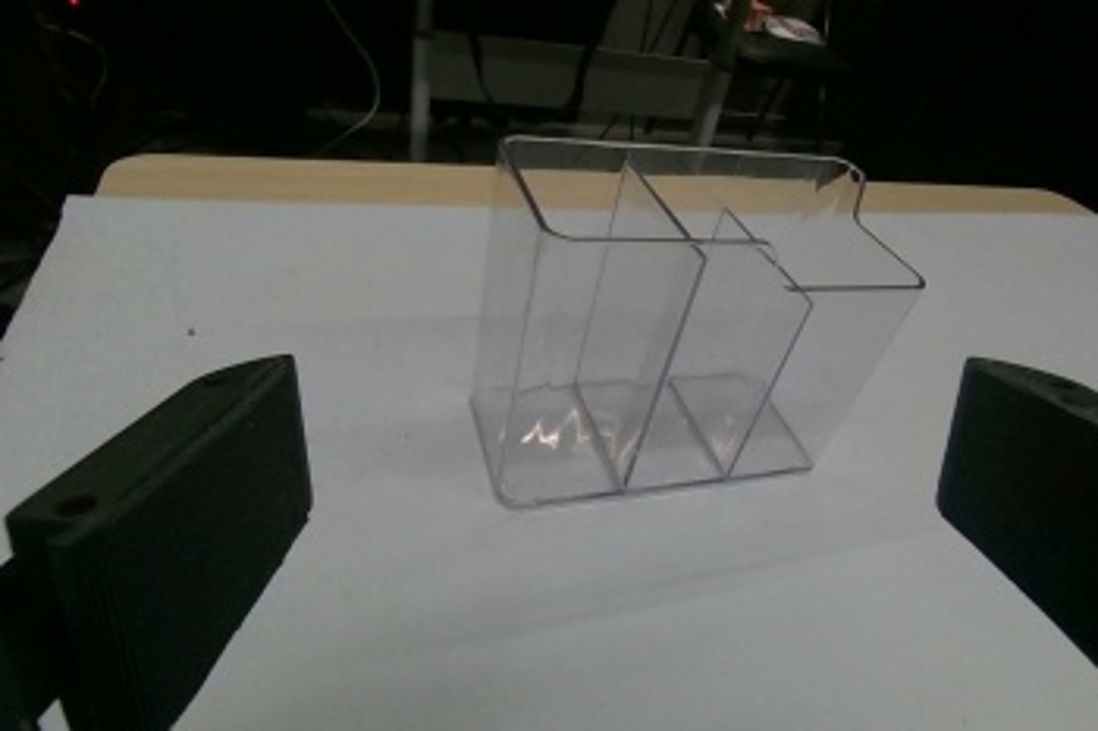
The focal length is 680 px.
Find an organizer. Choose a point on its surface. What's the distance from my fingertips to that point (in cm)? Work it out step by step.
Where the fingertips would meet: at (641, 388), depth ≈ 11.2 cm
Organizer: at (698, 293), depth ≈ 18.3 cm
Forward = object depth - fingertip depth = 18.3 - 11.2 = 7.1 cm
Right of the fingertips ≈ 2.2 cm
Down from the fingertips ≈ -2.4 cm
Straight-line distance = sqrt(forward^2 + right^2 + down^2) = sqrt(7.1^2 + 2.2^2 + (-2.4)^2) = 7.8 cm
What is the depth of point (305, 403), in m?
0.244
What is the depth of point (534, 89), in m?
1.587
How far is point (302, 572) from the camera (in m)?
0.193
